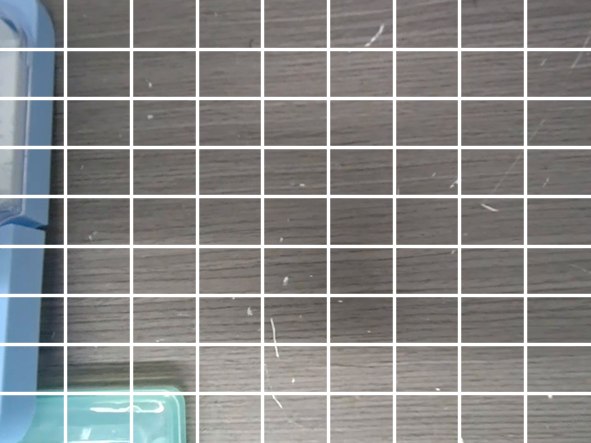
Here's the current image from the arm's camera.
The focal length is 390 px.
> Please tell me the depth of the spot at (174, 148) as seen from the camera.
191 millimetres
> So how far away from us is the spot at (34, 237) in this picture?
168 millimetres
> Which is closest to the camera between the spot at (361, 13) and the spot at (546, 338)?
the spot at (546, 338)
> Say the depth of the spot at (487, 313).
166 millimetres
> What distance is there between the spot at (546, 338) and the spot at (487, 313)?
26 millimetres
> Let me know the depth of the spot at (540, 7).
183 millimetres
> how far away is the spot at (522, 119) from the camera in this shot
177 millimetres
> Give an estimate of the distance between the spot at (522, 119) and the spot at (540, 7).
47 millimetres
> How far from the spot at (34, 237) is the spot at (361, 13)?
170 millimetres
